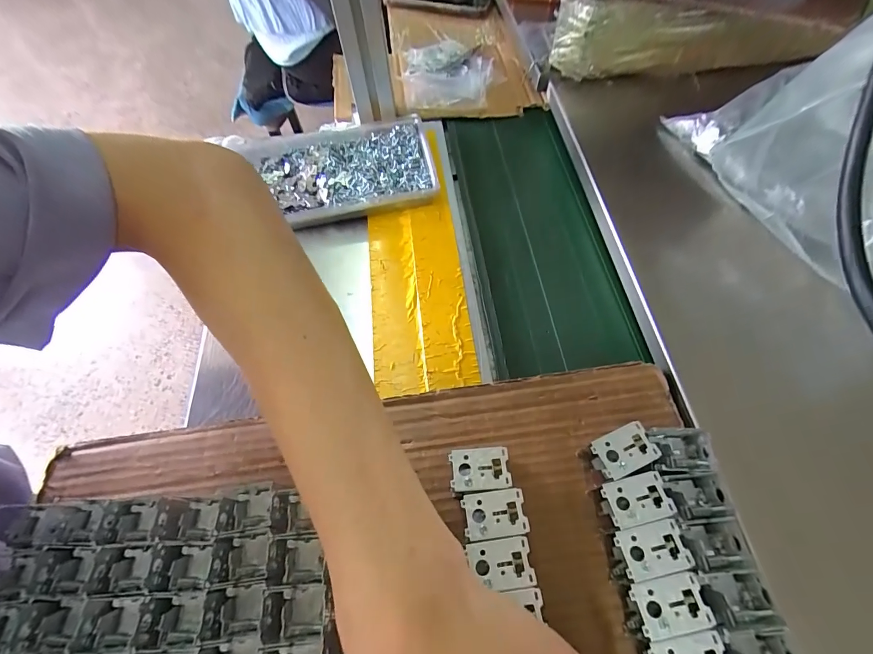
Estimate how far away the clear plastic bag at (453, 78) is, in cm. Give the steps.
Endpoints: (402, 73), (493, 73)
True span ≈ 11.4 cm
Span in the image = 493 − 402 = 91 px
Focal length ≈ 390 px
Distance = focal length × true span ÷ span in the image = 390 × 11.4 ÷ 91 = 48.9 cm
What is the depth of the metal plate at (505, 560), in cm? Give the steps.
Endpoints: (467, 559), (529, 548)
True span ≈ 3.1 cm
Span in the image = √((529 − 467)² + (559 − 548)²) = 63 px
Distance = focal length × true span ÷ span in the image = 390 × 3.1 ÷ 63 = 19.2 cm
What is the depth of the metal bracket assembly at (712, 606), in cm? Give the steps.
Endpoints: (626, 614), (768, 594)
True span ≈ 7.1 cm
Span in the image = √((768 − 626)² + (614 − 594)²) = 143 px
Distance = focal length × true span ÷ span in the image = 390 × 7.1 ÷ 143 = 19.4 cm
